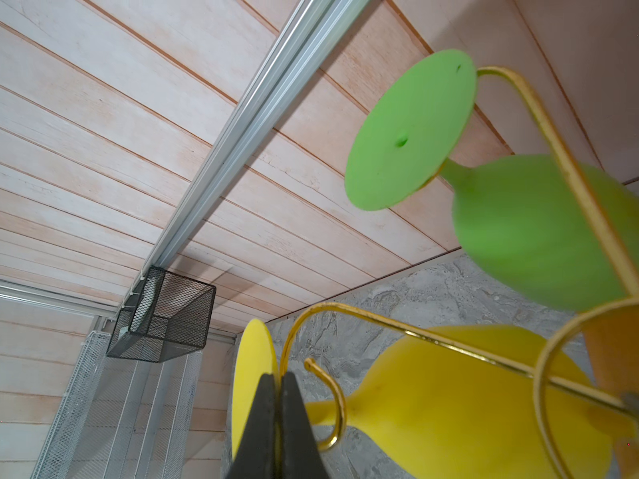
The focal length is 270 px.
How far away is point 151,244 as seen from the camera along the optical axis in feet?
1.56

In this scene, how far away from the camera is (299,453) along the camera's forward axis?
56 mm

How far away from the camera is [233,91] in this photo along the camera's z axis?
25.3 centimetres

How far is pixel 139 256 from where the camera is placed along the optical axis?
0.51 meters

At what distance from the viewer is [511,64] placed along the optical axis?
253 millimetres

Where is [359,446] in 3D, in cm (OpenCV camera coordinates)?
(6.2, 32.1, 46.4)

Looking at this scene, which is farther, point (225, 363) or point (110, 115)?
point (225, 363)

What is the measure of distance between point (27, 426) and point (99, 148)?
0.71 meters

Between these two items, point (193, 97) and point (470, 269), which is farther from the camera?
point (470, 269)

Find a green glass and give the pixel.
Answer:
(533, 228)

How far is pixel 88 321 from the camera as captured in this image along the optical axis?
681mm

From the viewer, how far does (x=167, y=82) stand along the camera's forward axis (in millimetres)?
241

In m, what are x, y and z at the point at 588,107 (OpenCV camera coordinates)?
(0.242, -0.114, 0.288)

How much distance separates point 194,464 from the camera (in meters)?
0.75

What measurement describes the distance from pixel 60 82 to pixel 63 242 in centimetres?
37.5

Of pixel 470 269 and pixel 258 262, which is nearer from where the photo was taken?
pixel 470 269

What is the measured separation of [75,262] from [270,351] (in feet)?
2.23

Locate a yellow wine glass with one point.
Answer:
(471, 394)

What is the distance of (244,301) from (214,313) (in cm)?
16.1
